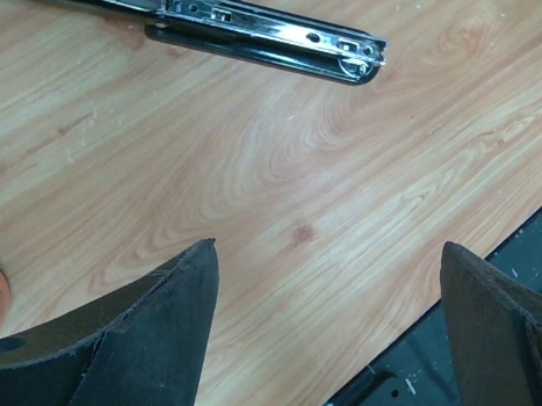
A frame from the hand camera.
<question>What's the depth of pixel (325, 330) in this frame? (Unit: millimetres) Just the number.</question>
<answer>358</answer>
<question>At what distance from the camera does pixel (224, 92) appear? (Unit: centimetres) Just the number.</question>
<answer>31.7</answer>
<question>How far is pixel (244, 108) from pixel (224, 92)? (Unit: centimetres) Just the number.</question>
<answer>1.6</answer>
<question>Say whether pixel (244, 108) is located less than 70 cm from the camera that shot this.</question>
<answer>Yes</answer>
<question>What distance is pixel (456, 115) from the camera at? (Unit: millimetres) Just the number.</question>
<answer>374</answer>
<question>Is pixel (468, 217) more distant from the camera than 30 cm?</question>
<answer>Yes</answer>
